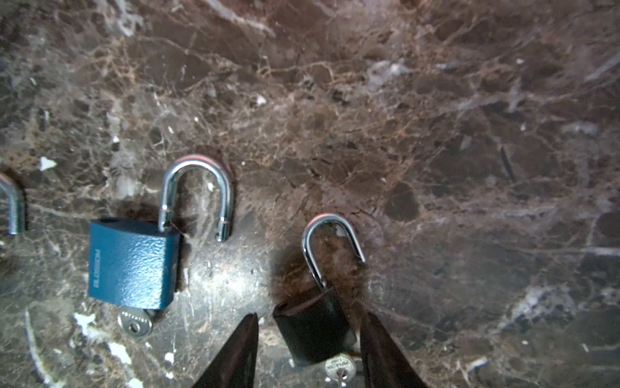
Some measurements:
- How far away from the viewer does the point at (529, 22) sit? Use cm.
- 9.0 centimeters
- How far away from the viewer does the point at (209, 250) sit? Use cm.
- 10.9 centimeters
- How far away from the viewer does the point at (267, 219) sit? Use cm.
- 10.6 centimeters
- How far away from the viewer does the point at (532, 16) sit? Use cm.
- 9.0 centimeters
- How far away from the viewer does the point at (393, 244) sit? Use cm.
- 10.5 centimeters
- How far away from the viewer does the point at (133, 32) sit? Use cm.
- 9.8 centimeters
